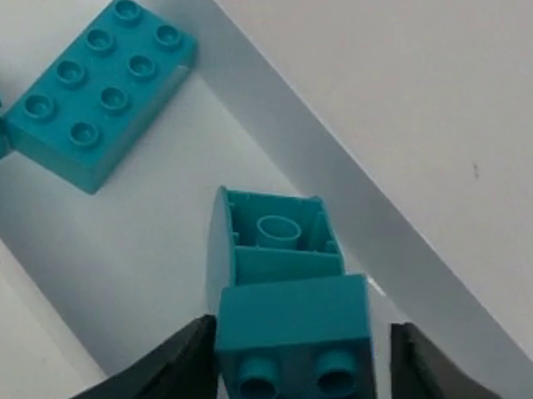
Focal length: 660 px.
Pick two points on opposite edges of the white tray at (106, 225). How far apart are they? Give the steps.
Real size ≈ 11.1 cm
Opposite edges: (16, 308), (275, 72)
Size in the image = √((275 − 16)² + (308 − 72)²) = 350 px
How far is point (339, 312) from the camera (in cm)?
14.2
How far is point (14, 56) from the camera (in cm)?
23.0
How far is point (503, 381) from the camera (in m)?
0.219
